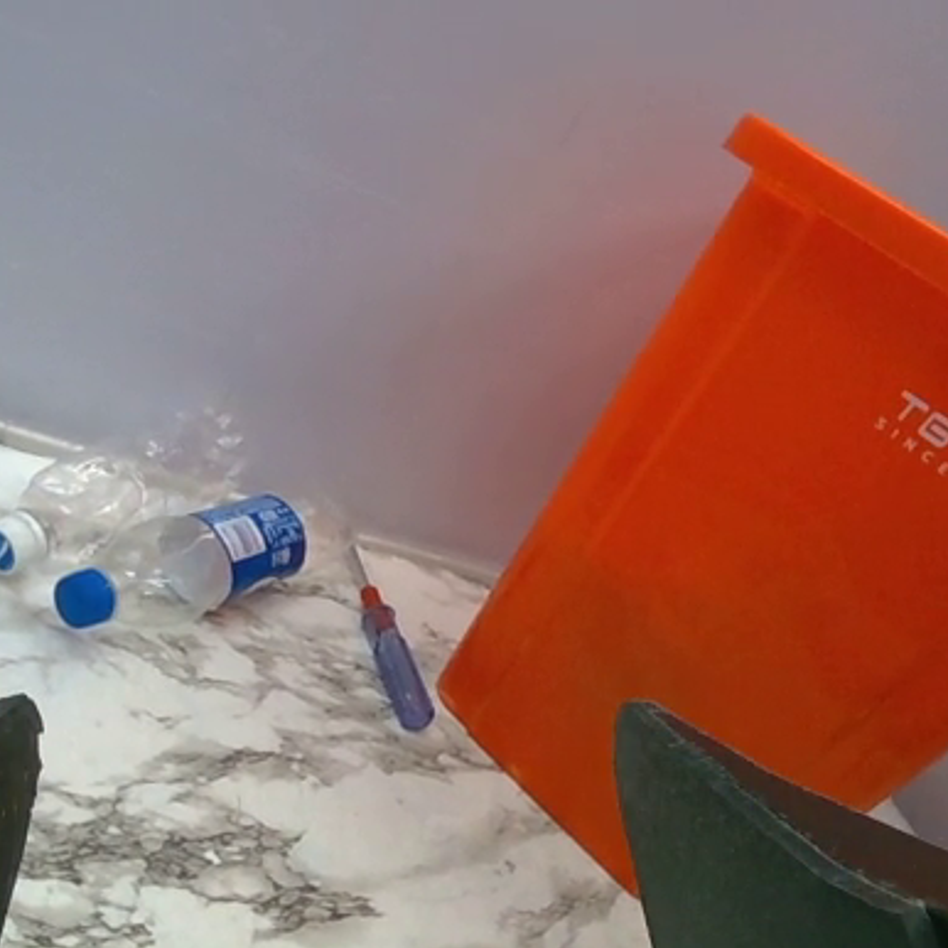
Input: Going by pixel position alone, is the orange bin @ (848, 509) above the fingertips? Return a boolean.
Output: True
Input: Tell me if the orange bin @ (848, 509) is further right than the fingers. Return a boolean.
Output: True
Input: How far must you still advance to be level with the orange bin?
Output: 0.247 m
